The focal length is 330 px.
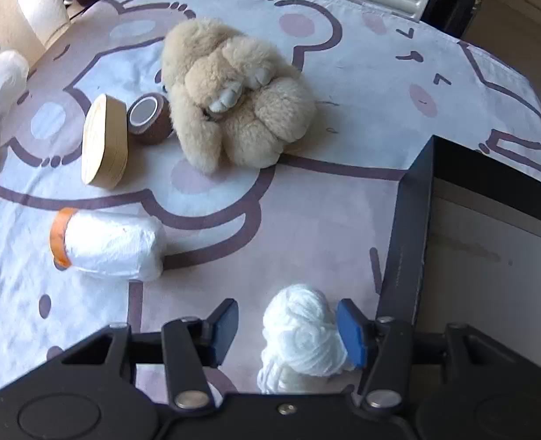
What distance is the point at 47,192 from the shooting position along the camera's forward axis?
0.840 feet

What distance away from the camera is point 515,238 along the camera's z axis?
239 mm

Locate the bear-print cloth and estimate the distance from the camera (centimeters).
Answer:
[370,66], 31.9 centimeters

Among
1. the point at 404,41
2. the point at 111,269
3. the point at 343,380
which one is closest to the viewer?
the point at 343,380

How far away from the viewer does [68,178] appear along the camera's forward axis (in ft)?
0.857

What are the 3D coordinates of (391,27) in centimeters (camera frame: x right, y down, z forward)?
(15.0, -24.6, 34.3)

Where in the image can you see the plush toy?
(231,95)

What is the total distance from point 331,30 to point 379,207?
23.5 cm

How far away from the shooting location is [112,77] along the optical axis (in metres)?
0.311

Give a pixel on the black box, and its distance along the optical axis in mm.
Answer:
[409, 227], 201 mm

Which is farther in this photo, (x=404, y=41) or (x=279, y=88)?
(x=404, y=41)

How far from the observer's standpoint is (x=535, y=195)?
8.00 inches

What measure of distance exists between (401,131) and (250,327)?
21.9 cm

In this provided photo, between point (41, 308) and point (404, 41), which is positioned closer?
point (41, 308)

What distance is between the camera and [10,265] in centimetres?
22.8

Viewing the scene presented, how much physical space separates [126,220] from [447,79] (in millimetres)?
363

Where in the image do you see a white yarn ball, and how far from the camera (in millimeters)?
(304, 334), 164 millimeters

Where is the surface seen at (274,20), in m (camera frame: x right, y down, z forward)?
(0.001, -0.242, 0.345)

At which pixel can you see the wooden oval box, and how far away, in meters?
(103,142), 0.227 meters

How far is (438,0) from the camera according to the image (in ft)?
1.052

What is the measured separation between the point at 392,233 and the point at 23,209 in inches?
13.09

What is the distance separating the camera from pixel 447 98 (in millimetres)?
306
